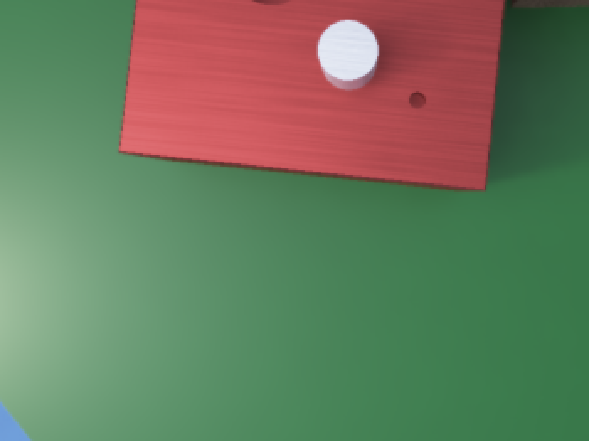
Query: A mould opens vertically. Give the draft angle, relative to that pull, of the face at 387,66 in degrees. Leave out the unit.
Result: 90
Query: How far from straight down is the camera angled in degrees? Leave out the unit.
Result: 5
